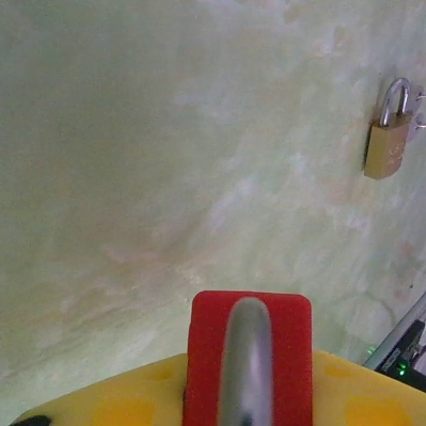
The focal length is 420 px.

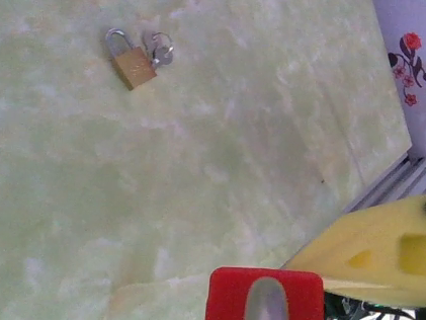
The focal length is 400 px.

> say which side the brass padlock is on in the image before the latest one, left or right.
right
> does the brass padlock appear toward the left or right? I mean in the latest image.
left
